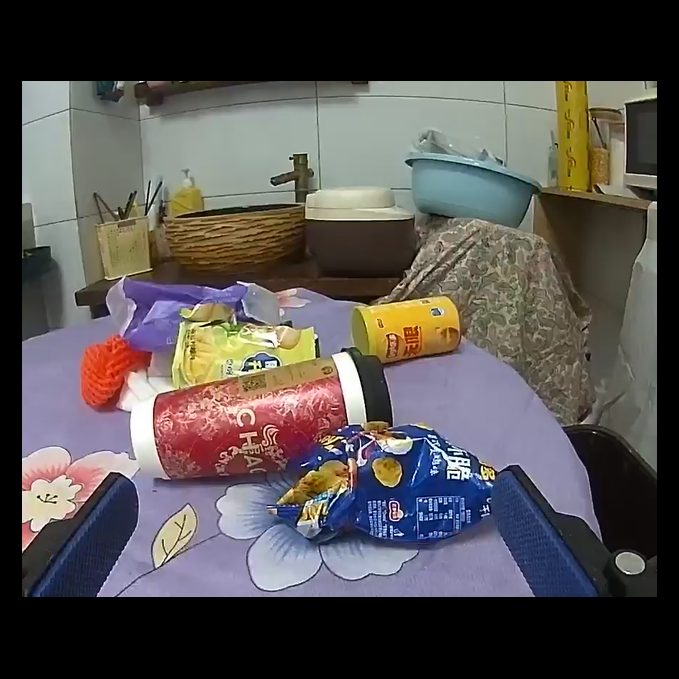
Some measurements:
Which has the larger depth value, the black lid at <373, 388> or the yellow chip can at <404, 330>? The yellow chip can
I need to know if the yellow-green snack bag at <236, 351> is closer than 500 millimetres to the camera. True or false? True
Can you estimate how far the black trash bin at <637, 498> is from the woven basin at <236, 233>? About 924 millimetres
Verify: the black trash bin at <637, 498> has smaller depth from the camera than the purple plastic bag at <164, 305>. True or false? False
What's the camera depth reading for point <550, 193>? About 1158 millimetres
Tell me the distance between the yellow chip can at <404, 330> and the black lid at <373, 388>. About 184 millimetres
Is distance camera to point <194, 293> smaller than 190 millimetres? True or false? False
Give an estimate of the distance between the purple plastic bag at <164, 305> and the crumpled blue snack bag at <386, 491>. About 264 millimetres
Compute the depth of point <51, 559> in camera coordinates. About 65 millimetres
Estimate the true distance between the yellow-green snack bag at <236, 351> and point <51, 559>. About 304 millimetres
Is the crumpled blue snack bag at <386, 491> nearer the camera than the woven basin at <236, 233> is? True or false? True
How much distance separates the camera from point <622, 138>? About 873 millimetres
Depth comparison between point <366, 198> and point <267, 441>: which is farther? Point <366, 198>
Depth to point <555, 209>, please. About 1261 millimetres
